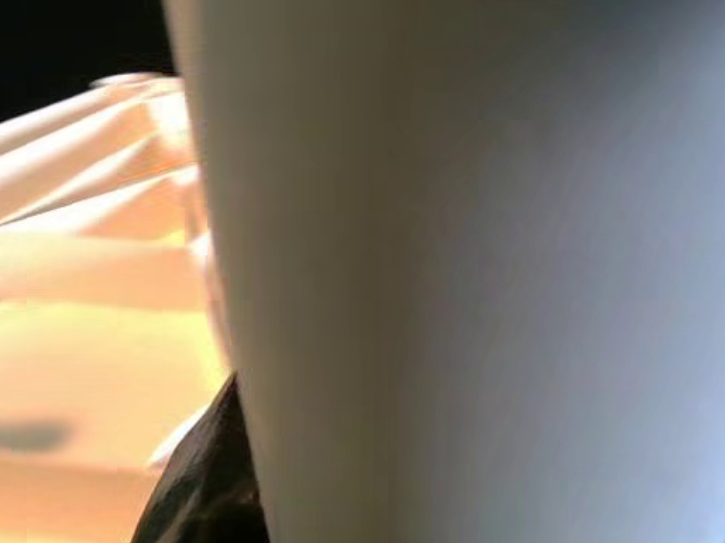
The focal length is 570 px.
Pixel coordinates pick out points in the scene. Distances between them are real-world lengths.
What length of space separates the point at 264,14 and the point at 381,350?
0.029 m

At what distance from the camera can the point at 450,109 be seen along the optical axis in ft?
0.135

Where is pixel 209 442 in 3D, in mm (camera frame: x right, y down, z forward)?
(-17, 19, 65)

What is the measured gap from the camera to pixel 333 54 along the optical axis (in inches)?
1.65

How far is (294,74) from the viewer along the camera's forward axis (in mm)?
44

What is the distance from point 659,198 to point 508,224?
0.012 metres

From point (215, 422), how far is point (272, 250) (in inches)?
1.08

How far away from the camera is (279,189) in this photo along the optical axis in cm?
4.8

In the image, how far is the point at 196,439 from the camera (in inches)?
2.67

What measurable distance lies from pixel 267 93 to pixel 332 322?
20 millimetres

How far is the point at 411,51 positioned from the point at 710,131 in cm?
2.3

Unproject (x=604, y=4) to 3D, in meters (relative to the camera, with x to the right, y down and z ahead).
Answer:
(0.017, -0.018, 0.038)

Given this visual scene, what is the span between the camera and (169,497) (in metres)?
0.061

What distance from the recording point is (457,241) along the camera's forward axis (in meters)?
0.044

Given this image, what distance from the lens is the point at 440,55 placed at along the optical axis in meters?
0.040

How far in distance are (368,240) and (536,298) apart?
14 mm

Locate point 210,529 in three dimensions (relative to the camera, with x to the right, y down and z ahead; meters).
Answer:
(-0.015, 0.026, 0.058)

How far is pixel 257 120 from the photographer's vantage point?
0.153 ft

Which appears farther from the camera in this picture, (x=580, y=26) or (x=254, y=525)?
(x=254, y=525)
